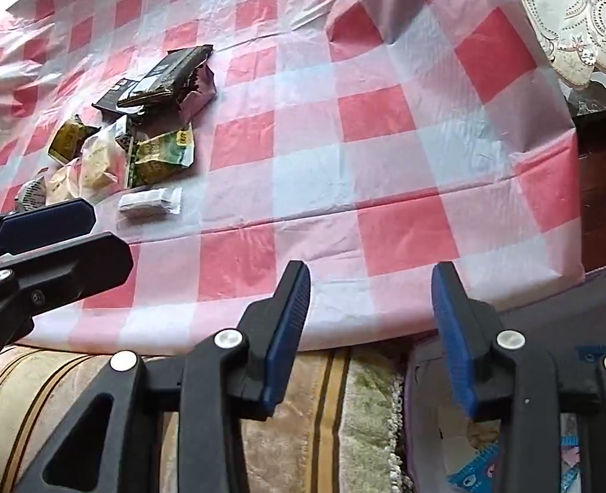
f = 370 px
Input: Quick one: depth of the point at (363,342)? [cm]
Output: about 20.3cm
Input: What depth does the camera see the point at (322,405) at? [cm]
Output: about 17.7cm
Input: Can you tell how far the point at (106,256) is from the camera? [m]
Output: about 0.111m
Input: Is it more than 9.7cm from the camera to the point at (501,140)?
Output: yes
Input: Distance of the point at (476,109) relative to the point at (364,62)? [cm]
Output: about 12.1cm
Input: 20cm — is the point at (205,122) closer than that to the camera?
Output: no
